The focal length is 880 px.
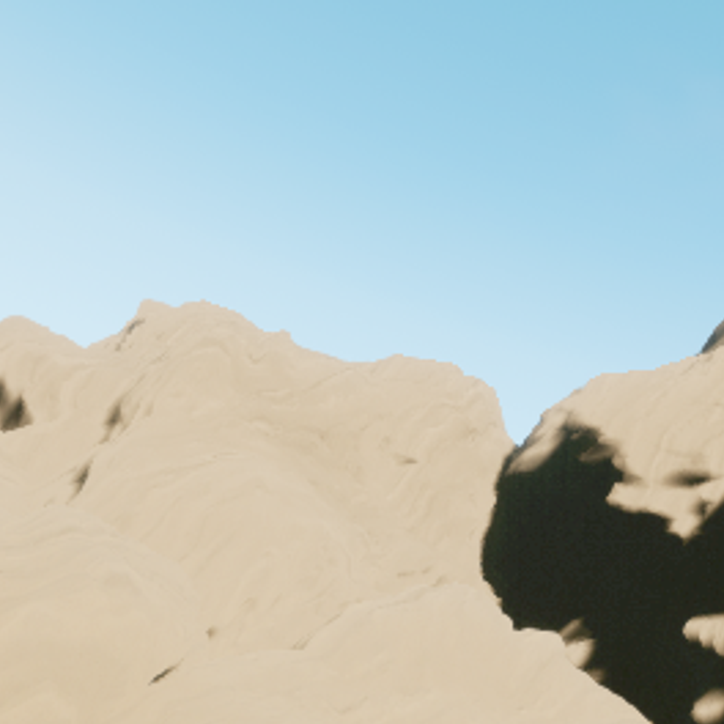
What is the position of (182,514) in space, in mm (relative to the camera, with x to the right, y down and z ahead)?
(-6747, 5605, 37560)

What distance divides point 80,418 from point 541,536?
2422cm

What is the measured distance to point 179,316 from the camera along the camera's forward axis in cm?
6199

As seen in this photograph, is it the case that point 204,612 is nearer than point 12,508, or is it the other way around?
point 204,612

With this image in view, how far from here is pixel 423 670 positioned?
33.9 m

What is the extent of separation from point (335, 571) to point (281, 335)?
15.7m

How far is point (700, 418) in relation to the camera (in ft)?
146

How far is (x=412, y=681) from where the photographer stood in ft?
110

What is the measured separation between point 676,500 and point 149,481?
77.1 ft

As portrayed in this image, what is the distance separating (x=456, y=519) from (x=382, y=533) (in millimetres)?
4531

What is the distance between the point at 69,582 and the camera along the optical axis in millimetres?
27857

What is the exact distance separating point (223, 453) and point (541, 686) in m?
16.3

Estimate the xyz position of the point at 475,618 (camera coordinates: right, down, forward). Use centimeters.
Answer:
(468, 960, 3605)

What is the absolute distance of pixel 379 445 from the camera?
51.3m

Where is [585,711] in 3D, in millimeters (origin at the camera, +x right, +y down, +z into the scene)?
(8693, 12840, 35183)

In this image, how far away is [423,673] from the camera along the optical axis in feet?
111

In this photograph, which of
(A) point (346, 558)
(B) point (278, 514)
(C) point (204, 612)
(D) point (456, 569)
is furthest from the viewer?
(D) point (456, 569)

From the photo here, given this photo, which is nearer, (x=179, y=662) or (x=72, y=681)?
(x=72, y=681)

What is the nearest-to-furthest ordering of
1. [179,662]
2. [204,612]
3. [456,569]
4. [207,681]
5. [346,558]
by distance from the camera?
[207,681]
[179,662]
[204,612]
[346,558]
[456,569]

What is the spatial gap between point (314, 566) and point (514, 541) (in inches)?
577

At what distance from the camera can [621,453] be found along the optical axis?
147ft

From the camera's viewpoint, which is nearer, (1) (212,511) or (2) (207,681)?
(2) (207,681)

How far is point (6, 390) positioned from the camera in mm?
47689
